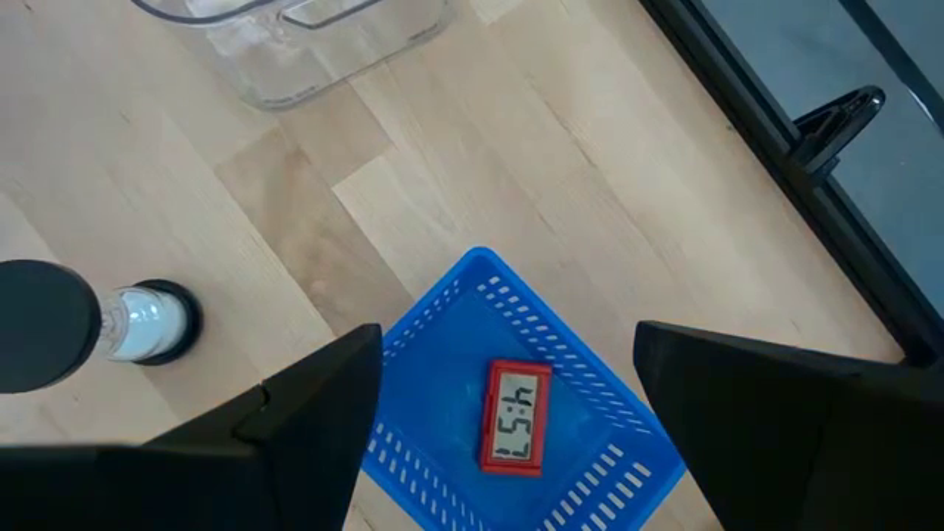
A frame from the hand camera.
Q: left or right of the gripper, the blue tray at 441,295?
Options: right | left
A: left
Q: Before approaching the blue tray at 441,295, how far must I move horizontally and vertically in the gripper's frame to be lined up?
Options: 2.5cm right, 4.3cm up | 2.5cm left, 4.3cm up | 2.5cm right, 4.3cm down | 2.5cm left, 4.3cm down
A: 2.5cm left, 4.3cm down
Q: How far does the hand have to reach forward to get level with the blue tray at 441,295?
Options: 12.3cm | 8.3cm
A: 12.3cm
